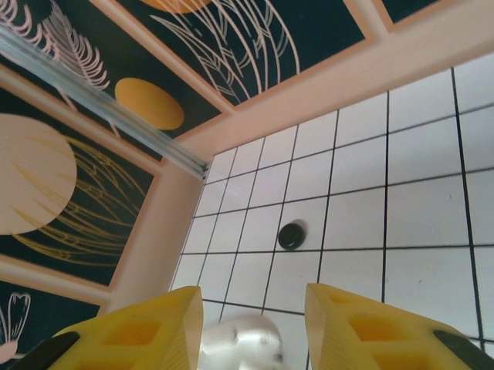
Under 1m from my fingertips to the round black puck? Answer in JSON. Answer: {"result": true}
